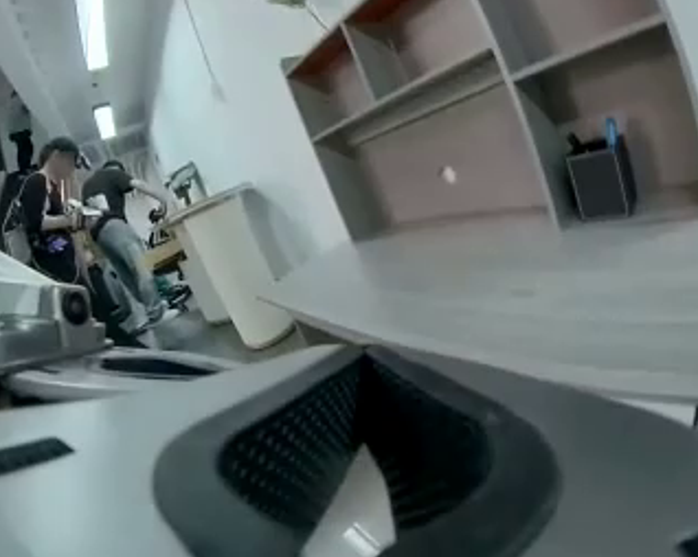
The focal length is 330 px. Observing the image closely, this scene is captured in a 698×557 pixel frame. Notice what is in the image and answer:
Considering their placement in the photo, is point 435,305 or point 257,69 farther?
point 257,69

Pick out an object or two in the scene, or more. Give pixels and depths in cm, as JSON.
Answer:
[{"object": "desk", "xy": [584, 297], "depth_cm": 22.6}]

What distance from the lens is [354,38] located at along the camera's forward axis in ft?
1.284

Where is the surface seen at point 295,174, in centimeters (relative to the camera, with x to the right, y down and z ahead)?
(-16.1, -29.9, 93.1)

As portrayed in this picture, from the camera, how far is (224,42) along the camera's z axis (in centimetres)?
88.3

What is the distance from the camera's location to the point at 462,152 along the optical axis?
0.458 meters

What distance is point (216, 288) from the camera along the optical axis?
1.047m

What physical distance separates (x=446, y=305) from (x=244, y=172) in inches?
45.43

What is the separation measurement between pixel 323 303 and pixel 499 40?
1.248 feet

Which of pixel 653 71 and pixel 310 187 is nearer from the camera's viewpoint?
pixel 653 71

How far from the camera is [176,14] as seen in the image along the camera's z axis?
110.0 centimetres

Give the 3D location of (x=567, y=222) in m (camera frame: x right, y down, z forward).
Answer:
(0.250, -0.053, 0.334)

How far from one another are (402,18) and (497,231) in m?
0.345

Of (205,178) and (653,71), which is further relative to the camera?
(205,178)

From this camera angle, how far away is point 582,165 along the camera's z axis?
0.284m

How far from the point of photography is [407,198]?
599 mm

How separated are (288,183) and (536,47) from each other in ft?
2.670

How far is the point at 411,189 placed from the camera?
57.9 cm
